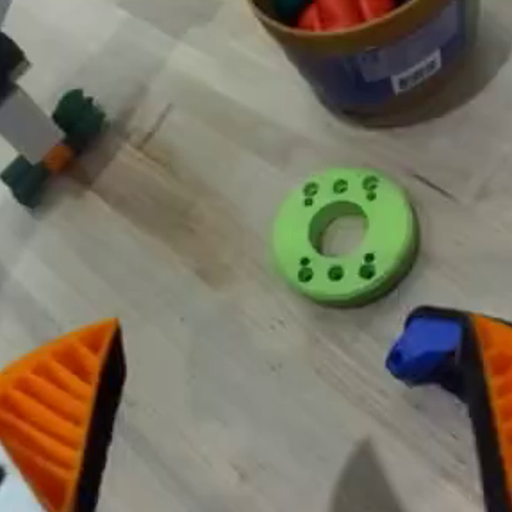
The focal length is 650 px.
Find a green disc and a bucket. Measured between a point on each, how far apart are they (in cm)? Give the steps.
Green disc: at (343, 280), depth ≈ 38.3 cm
Bucket: at (379, 66), depth ≈ 36.8 cm
Gap across the image ≈ 12.2 cm
Depth gap = 38.3 − 36.8 = 1.5 cm
Distance = √(gap across the image² + depth gap²) = √(12.2² + 1.5²) = 12.3 cm
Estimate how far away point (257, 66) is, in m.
0.485
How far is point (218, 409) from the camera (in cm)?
40.9
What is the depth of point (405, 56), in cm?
36.6
